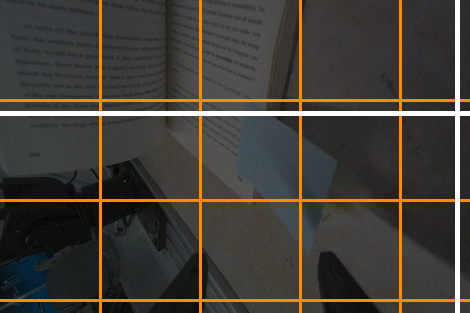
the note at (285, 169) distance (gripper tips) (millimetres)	38
